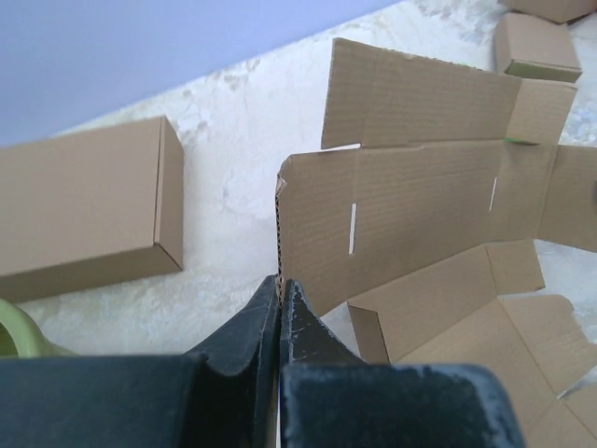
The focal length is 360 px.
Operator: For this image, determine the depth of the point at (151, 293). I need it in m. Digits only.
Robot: 0.381
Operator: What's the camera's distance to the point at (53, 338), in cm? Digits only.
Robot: 36.6
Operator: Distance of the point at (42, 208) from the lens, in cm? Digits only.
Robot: 37.1
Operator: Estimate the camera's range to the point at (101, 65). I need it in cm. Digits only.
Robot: 49.1
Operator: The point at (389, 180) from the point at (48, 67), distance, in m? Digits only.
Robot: 0.494
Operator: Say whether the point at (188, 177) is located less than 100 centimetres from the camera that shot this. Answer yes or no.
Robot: Yes
